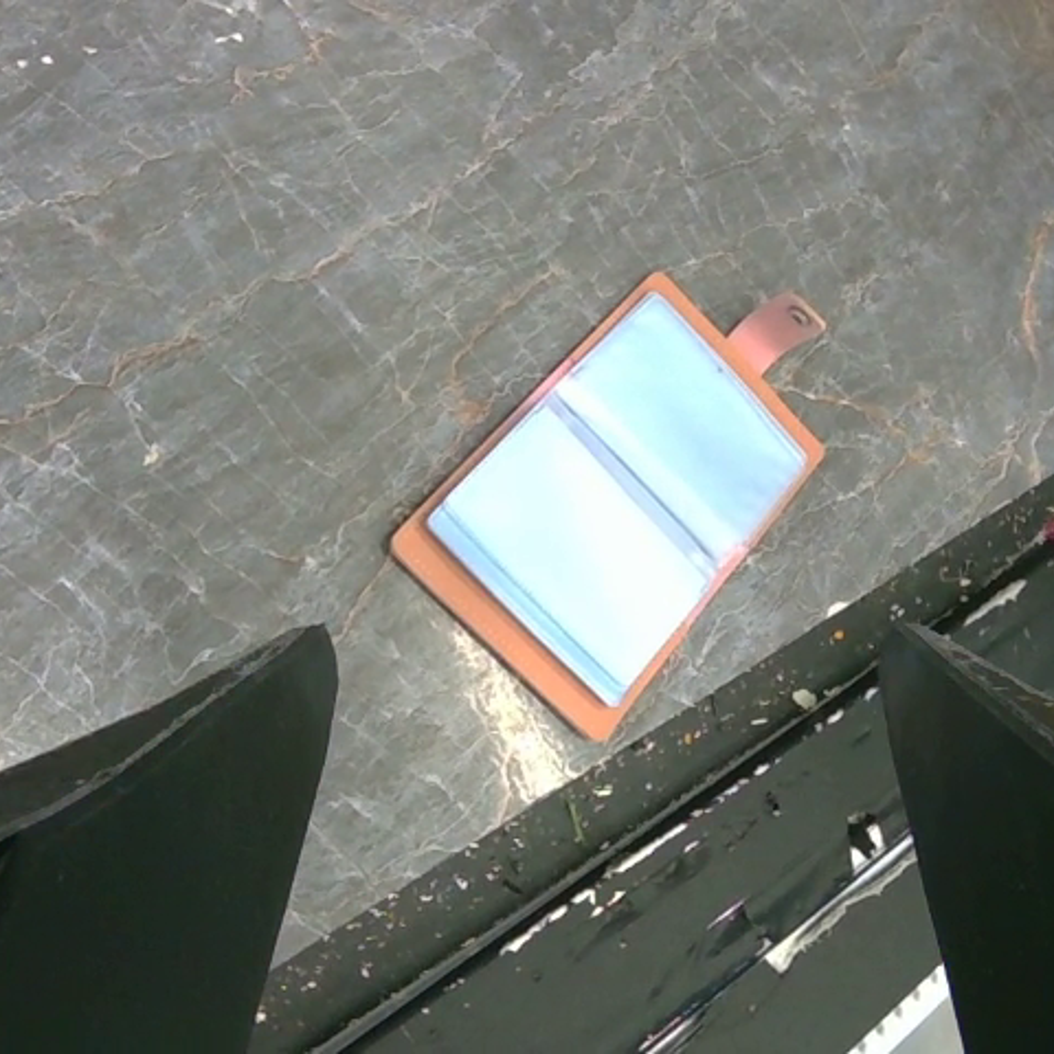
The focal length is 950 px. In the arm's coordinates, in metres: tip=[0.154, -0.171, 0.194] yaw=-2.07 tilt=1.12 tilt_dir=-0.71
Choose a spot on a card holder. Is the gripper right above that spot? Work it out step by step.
Card holder: pixel (618, 501)
Spot straight below the gripper: (386, 684)
Error right in the image ≈ 0.079 m
Error up in the image ≈ 0.068 m
Image right, in the arm's axes = (cos(yaw), sin(yaw)) = (cos(-2.07), sin(-2.07)) = (-0.479, -0.878)
Image up, in the arm's axes = (-sin(yaw), cos(yaw)) = (0.878, -0.479)
Move = error right × image right + error up × image up = 0.079 × (-0.479, -0.878) + 0.068 × (0.878, -0.479) = (0.022, -0.102) m
Target = tip + move = (0.154, -0.171) + (0.022, -0.102) = (0.176, -0.273) m
Length of the move = √(0.022² + (-0.102)²) = 0.104 m
Lined up (within 0.02 m)? 0.104 ≥ 0.02, so no
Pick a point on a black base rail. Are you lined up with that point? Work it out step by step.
Black base rail: pixel (730, 835)
Spot straight below the gripper: (386, 684)
Error right in the image ≈ 0.132 m
Error up in the image ≈ -0.054 m
Image right, in the arm's axes = (cos(yaw), sin(yaw)) = (cos(-2.07), sin(-2.07)) = (-0.479, -0.878)
Image up, in the arm's axes = (-sin(yaw), cos(yaw)) = (0.878, -0.479)
Move = error right × image right + error up × image up = 0.132 × (-0.479, -0.878) + (-0.054) × (0.878, -0.479) = (-0.111, -0.090) m
Target = tip + move = (0.154, -0.171) + (-0.111, -0.090) = (0.043, -0.261) m
Length of the move = √((-0.111)² + (-0.090)²) = 0.143 m
Lined up (within 0.02 m)? 0.143 ≥ 0.02, so no
